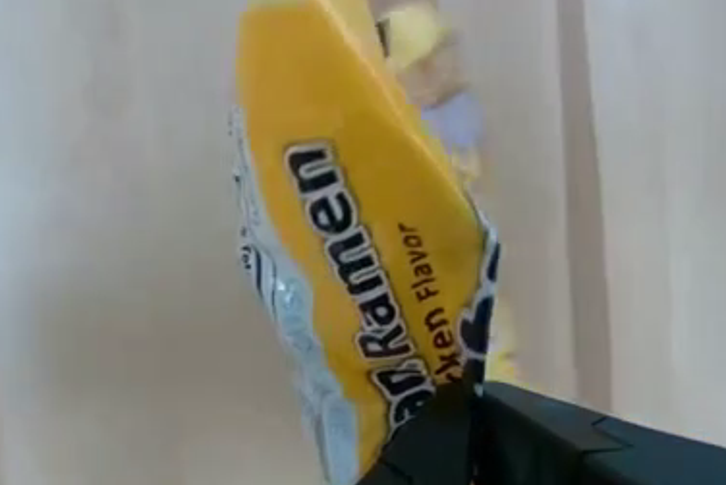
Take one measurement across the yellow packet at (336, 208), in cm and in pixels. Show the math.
Real size ≈ 3.7 cm
Opposite edges: (242, 246), (449, 164)
Size in pixels = √((449 - 242)² + (246 - 164)²) = 223 px
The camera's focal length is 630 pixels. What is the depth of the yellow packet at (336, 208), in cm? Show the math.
Depth = focal length × real size / size in pixels = 630 × 3.7 / 223 = 10.5 cm
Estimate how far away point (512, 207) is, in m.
0.199
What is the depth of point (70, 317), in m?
0.157
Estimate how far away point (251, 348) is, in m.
0.174
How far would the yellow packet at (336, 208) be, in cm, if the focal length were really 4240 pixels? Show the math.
Depth = focal length × real size / size in pixels = 4240 × 3.7 / 223 = 70.3 cm
